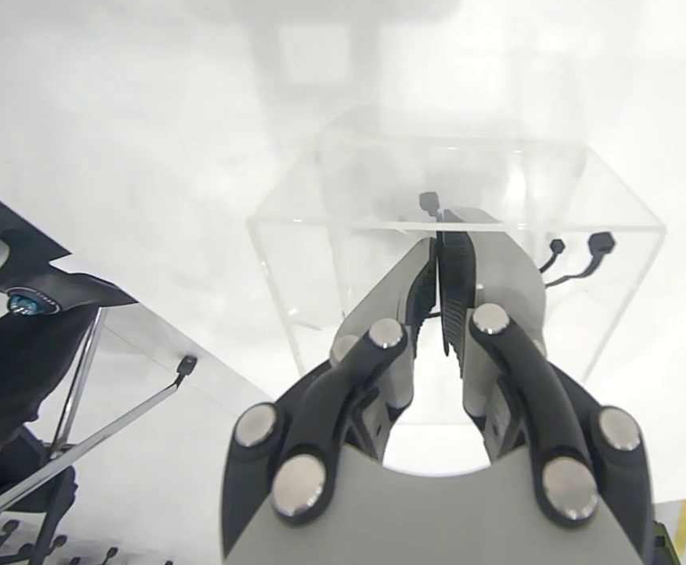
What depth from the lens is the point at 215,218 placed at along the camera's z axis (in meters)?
0.153

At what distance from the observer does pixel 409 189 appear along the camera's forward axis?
123 mm

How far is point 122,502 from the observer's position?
2772 millimetres

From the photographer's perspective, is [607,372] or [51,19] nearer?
[51,19]

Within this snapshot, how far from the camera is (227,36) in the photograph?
0.102m

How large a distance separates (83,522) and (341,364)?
3.770 meters

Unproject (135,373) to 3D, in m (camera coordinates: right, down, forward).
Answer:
(-0.728, 0.316, 1.666)

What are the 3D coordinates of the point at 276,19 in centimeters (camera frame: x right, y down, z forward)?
(-1.7, -7.1, 9.5)

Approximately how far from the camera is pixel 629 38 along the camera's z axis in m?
0.073

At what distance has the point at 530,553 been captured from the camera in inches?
1.98

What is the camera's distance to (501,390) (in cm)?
7.9

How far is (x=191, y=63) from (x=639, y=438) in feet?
0.471

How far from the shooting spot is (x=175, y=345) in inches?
58.44

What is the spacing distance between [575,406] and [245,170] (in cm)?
12.3

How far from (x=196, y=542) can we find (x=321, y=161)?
12.321ft

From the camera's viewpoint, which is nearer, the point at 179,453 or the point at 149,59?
the point at 149,59

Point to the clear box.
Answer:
[280, 268]

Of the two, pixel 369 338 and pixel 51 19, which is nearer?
pixel 369 338
